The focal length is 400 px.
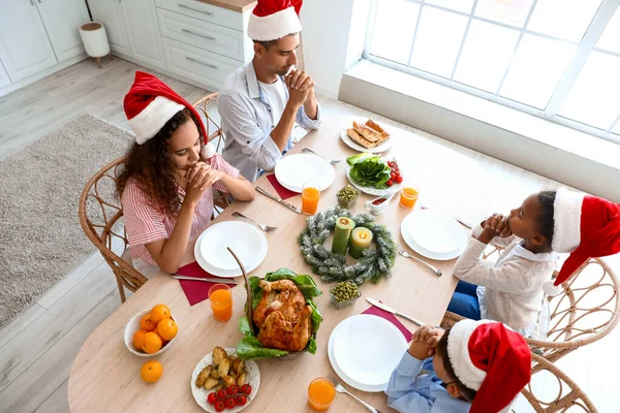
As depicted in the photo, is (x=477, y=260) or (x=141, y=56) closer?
(x=477, y=260)

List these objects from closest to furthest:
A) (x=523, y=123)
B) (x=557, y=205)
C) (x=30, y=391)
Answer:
(x=557, y=205), (x=30, y=391), (x=523, y=123)

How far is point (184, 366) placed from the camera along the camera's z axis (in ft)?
3.66

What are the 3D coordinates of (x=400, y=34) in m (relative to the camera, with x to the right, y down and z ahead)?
(0.84, -1.59, 3.68)

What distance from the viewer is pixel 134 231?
1.34 m

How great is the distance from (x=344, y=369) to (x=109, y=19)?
406cm

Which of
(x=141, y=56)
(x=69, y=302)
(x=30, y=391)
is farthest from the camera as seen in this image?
(x=141, y=56)

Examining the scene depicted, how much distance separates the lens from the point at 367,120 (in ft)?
6.75

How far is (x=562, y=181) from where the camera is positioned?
3.17m

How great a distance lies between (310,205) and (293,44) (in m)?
0.75

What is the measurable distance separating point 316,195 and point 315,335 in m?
0.56

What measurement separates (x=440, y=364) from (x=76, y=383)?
3.17 feet

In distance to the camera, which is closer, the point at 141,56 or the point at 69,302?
the point at 69,302

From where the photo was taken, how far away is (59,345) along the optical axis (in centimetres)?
201

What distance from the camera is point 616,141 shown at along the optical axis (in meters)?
3.12

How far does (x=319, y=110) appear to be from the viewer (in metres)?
2.02

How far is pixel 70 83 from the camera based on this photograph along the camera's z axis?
3.74m

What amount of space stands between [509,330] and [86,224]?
4.58ft

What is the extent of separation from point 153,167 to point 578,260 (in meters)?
1.42

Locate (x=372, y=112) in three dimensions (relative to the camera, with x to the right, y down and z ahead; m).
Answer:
(0.58, -0.88, 3.73)

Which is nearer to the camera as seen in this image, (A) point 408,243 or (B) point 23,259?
(A) point 408,243

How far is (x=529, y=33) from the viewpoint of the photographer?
3.05 m

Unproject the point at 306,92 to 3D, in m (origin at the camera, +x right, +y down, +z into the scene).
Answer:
(-0.02, -0.50, 1.74)
